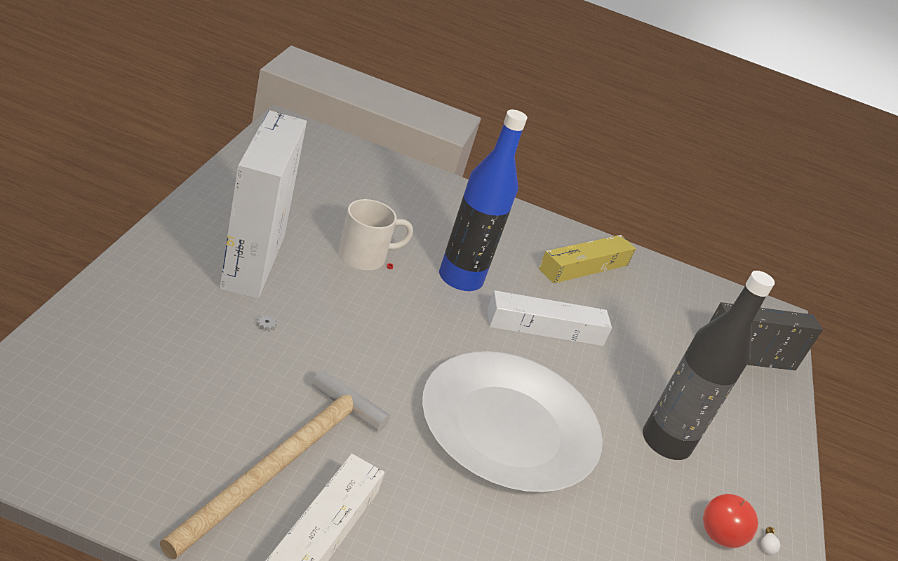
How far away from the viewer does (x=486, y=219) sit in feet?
4.59

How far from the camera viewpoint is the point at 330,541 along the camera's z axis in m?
1.00

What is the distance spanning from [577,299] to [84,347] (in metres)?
0.77

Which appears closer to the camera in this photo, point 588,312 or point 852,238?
point 588,312

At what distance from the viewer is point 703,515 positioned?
120.6 centimetres

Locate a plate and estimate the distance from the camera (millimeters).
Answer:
(512, 421), 1273 millimeters

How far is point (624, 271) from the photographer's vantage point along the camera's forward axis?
165.3 cm

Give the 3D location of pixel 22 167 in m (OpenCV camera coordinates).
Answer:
(-1.311, -0.346, 2.855)

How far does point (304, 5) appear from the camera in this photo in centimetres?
437.5

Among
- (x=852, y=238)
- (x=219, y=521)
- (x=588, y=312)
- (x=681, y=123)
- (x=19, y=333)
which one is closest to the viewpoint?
(x=219, y=521)

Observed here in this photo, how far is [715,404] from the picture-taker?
1.24 metres

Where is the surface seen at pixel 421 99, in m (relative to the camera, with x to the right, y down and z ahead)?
(-0.077, -0.517, 2.658)

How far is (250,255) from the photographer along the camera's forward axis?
1294mm

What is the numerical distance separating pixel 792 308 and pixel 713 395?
1.844 ft

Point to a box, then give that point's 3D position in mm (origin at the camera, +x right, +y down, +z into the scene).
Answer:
(586, 259), at (234, -36, 1578)

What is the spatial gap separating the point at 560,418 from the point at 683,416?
0.550 feet

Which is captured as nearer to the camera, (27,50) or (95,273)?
(95,273)

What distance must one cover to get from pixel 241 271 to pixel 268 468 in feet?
1.11

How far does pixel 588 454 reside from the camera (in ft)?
4.07
